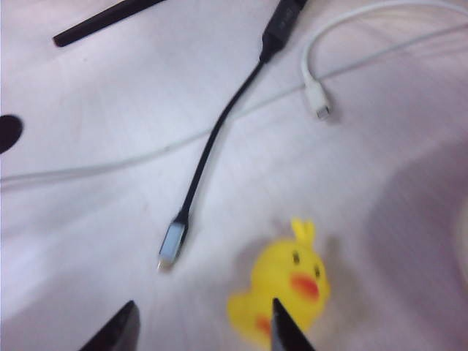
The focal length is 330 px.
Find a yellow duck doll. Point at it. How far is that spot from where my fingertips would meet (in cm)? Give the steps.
Where the fingertips would meet: pixel (207, 303), depth ≈ 9.6 cm
Yellow duck doll: pixel (288, 272), depth ≈ 14.7 cm
Ahead = object depth - fingertip depth = 14.7 - 9.6 = 5.1 cm
Right of the fingertips ≈ 3.1 cm
Down from the fingertips ≈ 0.6 cm
Distance = sqrt(ahead^2 + right^2 + down^2) = sqrt(5.1^2 + 3.1^2 + 0.6^2) = 6.0 cm
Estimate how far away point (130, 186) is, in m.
0.229
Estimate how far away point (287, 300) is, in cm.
14.4
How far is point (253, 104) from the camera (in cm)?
24.8
